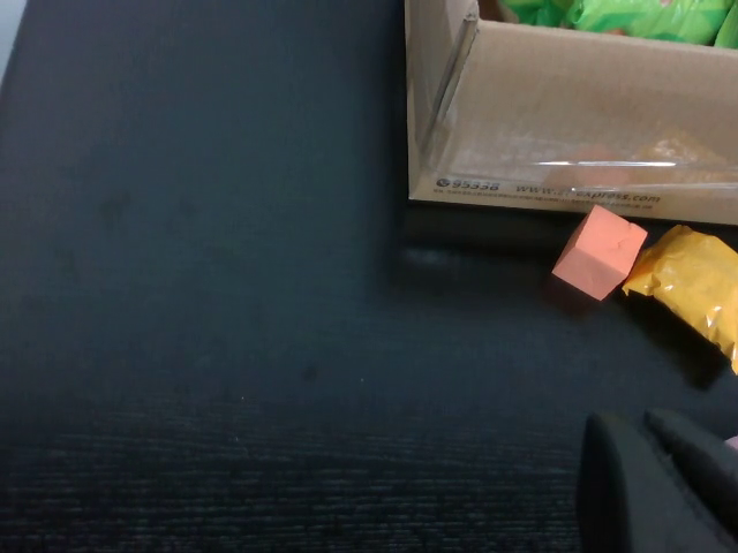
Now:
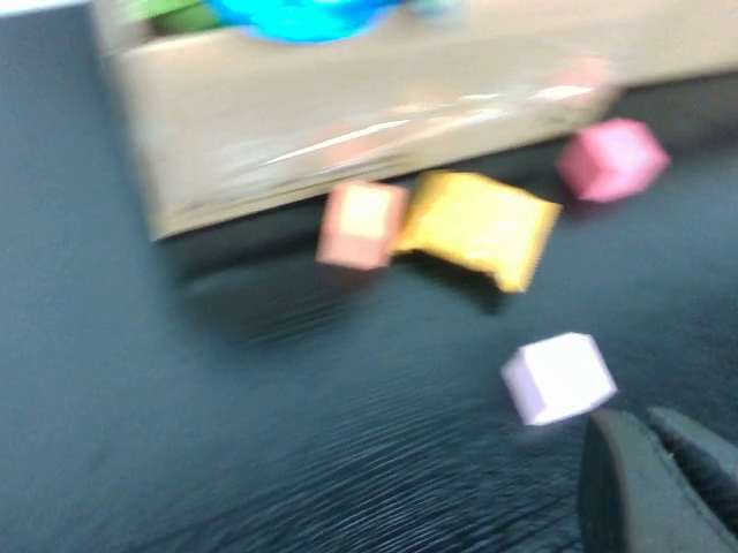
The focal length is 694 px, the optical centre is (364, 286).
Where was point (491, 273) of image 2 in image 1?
[728, 350]
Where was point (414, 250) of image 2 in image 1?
[650, 297]
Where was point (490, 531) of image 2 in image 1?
out of view
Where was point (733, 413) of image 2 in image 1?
out of view
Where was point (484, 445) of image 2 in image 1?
hidden
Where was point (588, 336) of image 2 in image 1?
out of view
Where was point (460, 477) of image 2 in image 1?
hidden
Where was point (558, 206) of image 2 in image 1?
out of view
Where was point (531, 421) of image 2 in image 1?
hidden
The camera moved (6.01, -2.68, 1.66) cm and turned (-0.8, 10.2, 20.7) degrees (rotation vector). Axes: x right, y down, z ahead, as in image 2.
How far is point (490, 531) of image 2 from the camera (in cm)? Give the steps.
Match in image 1: out of view, so can't triangulate
Estimated depth ≈ 37.6 cm
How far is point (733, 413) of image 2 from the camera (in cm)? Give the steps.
Match in image 1: out of view, so can't triangulate
Estimated depth ≈ 41.9 cm
